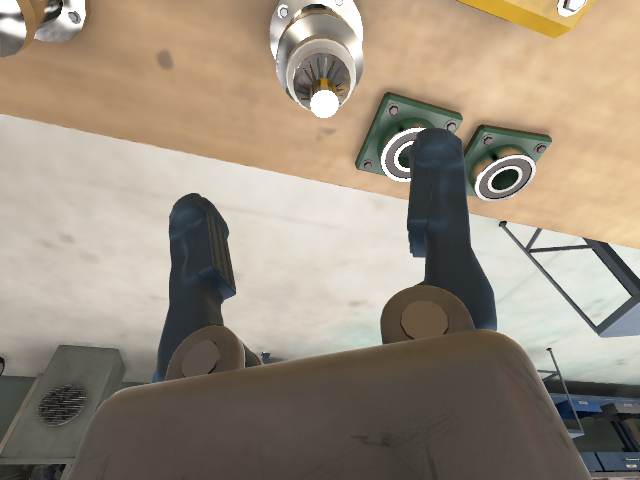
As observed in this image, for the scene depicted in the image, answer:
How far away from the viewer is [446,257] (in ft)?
0.246

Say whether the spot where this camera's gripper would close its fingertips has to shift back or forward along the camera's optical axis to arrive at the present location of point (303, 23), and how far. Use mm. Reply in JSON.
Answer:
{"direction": "forward", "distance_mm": 58}

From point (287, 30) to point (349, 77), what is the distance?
0.046 m

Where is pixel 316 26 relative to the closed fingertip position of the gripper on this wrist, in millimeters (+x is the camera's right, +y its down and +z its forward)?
(2, -99, 58)

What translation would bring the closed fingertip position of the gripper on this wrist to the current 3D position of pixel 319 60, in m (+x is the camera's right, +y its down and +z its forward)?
(0.003, -0.072, 0.044)

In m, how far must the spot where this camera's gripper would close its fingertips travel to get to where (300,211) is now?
1.396

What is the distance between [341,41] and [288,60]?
1.22 inches

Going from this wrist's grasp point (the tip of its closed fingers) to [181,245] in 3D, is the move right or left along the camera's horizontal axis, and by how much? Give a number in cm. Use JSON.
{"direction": "left", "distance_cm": 4.2}

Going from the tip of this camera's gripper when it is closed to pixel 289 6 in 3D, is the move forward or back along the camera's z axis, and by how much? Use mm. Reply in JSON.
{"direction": "forward", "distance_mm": 96}

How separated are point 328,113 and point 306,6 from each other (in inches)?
4.21

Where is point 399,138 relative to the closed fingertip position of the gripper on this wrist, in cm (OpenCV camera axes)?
(7.1, -6.5, 15.0)

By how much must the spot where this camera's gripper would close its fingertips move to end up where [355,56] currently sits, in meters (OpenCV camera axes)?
(0.025, -0.089, 0.070)

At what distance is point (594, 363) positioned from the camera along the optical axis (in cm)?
312.4

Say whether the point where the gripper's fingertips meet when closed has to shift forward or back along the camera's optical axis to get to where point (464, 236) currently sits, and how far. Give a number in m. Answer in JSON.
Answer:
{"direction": "back", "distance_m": 0.043}

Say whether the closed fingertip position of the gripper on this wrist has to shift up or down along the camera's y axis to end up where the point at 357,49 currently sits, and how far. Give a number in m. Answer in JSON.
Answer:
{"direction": "up", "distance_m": 0.092}

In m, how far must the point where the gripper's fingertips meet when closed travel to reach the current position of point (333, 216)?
1.426

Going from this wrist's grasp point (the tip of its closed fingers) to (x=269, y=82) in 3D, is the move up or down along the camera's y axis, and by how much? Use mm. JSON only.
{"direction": "up", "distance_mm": 108}

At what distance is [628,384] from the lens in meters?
3.654

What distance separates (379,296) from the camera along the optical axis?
2076 millimetres

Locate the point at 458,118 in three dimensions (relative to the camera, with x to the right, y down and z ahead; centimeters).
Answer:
(12.1, -10.6, 27.9)
